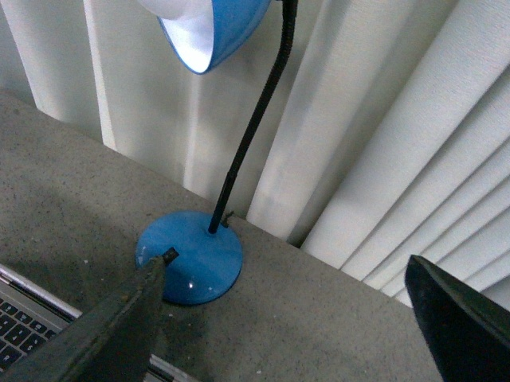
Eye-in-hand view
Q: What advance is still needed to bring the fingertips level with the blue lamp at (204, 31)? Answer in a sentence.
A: In the gripper's forward direction, the gap from the tips to the blue lamp at (204, 31) measures 0.143 meters.
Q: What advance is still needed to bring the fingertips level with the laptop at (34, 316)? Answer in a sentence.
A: In the gripper's forward direction, the gap from the tips to the laptop at (34, 316) measures 0.141 meters.
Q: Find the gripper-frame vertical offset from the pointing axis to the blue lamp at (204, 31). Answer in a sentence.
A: In the gripper's frame, the blue lamp at (204, 31) sits relative to its pointing line, up or down, at 0.060 meters up.
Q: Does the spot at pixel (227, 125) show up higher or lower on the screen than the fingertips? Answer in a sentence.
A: The spot at pixel (227, 125) is higher in the shot.
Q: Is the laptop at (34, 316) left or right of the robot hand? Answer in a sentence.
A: From the hand's current position, the laptop at (34, 316) is to the left.
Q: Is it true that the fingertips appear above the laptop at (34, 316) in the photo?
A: Yes.
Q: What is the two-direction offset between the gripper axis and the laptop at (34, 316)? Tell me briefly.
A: It's 0.236 meters left and 0.201 meters down.
